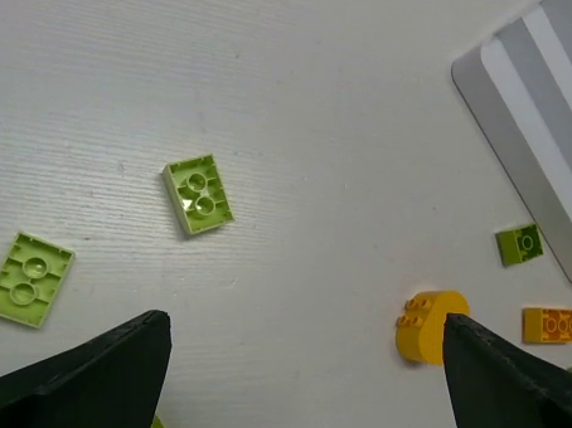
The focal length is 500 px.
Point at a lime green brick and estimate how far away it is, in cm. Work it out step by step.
Position in the image: (520, 244)
Opposite edges: (516, 228), (524, 261)
Size in pixels = sqrt((524 - 516)**2 + (261 - 228)**2) = 34 px
Real size ~ 3.2 cm
Distance = focal length * real size / size in pixels = 500 * 3.2 / 34 = 47.1 cm
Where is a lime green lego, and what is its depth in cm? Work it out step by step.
Position in the image: (24, 288)
Opposite edges: (11, 319), (46, 242)
Size in pixels = sqrt((46 - 11)**2 + (319 - 242)**2) = 85 px
Real size ~ 4.7 cm
Distance = focal length * real size / size in pixels = 500 * 4.7 / 85 = 27.6 cm
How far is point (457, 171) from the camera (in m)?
0.449
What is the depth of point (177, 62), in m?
0.343
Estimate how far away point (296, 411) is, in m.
0.367
